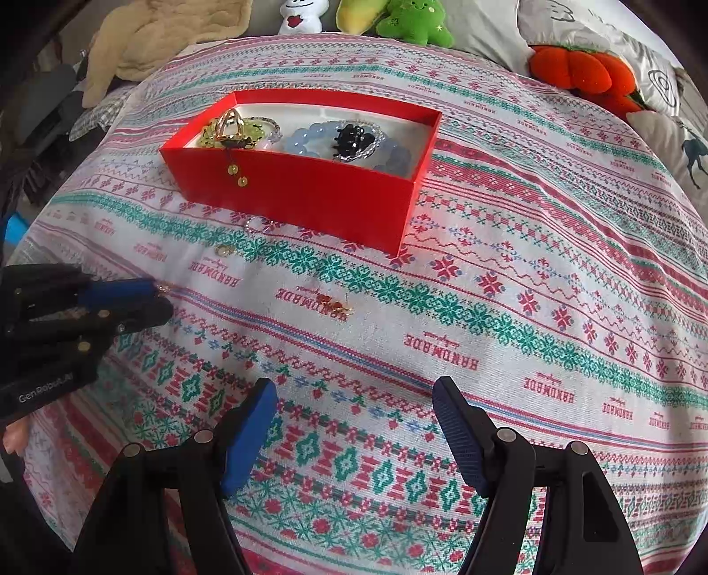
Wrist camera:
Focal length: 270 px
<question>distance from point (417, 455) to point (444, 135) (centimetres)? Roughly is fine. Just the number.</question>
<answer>24</answer>
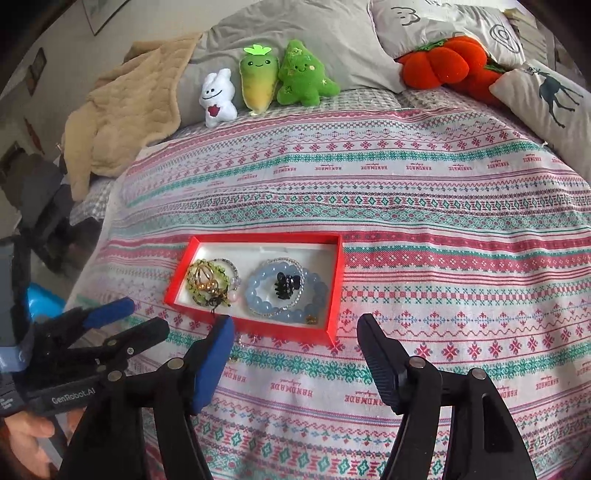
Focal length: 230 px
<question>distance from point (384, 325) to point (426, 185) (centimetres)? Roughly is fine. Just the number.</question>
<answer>21</answer>
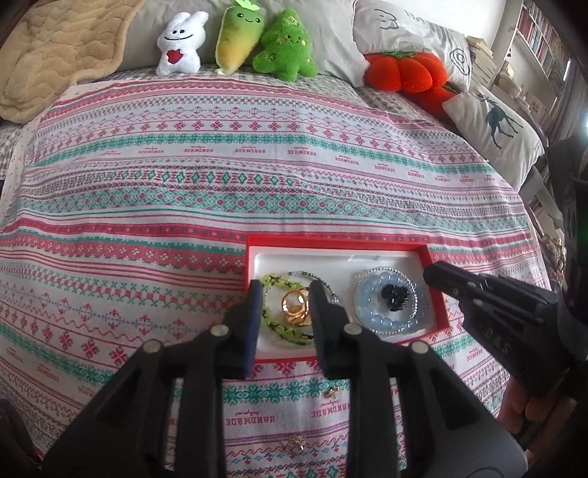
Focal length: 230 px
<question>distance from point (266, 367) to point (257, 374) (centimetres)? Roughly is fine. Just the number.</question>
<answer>1</answer>
